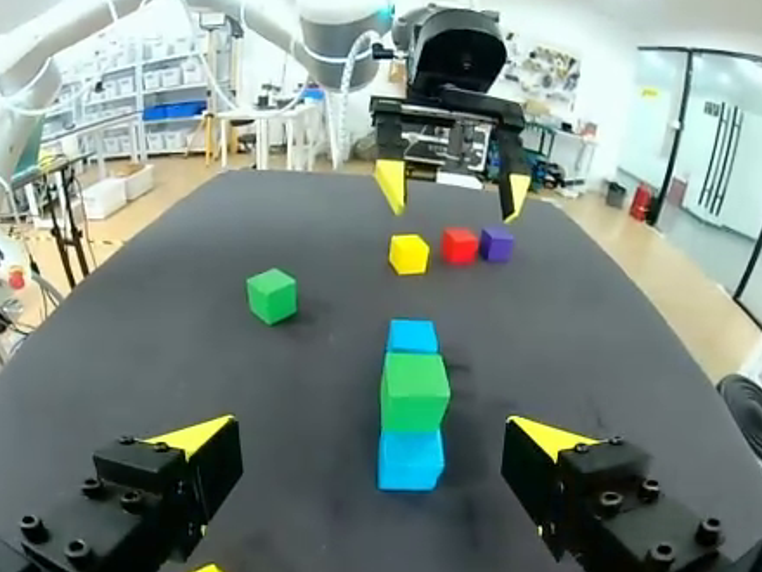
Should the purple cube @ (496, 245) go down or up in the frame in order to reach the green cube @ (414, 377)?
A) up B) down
B

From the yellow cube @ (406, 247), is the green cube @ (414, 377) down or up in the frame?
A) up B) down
B

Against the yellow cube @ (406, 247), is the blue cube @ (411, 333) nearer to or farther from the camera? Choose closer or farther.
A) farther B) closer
B

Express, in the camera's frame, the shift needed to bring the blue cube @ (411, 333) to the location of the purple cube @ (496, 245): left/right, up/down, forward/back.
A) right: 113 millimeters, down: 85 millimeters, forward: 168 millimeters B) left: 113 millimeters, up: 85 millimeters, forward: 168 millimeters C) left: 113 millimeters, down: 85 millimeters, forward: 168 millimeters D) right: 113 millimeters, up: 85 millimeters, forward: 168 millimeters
D

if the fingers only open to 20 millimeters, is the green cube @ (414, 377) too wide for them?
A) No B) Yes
B

